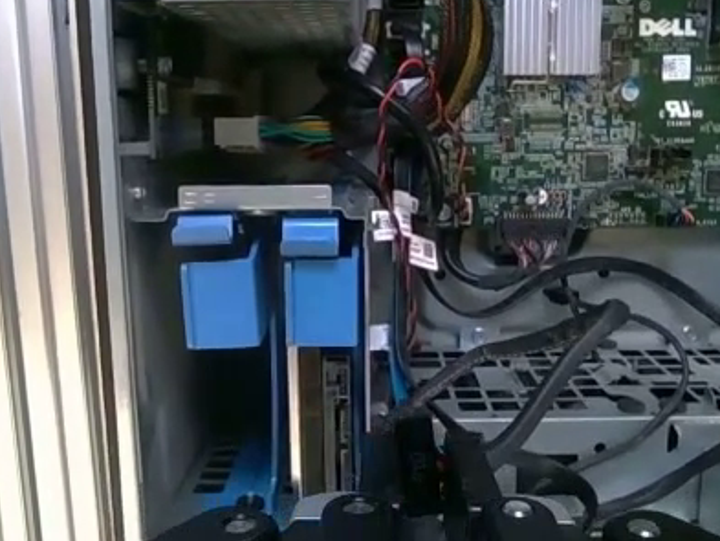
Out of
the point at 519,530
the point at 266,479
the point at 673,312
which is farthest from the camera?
the point at 673,312

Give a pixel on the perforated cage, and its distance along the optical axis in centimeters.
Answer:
(638, 382), 31.5 centimeters

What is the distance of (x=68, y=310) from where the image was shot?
0.372m

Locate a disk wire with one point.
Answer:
[556,384]

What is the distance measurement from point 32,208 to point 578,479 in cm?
28.3

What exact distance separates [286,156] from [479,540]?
0.637 feet

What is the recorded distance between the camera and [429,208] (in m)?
0.307

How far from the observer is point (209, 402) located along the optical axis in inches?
12.32

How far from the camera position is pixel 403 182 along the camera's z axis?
30.0 cm

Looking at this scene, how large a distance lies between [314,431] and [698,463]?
14.5 cm

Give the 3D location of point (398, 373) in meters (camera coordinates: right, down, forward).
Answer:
(0.015, 0.039, 0.277)

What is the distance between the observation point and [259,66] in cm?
32.6

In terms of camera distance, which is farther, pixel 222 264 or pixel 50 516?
pixel 50 516

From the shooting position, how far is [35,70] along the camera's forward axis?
350 mm

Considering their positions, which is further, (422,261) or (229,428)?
(229,428)

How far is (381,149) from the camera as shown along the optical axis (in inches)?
10.90

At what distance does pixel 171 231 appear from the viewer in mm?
213

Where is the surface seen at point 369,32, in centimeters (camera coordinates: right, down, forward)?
(0.4, -10.7, 32.1)

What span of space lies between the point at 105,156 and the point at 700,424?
23.4cm
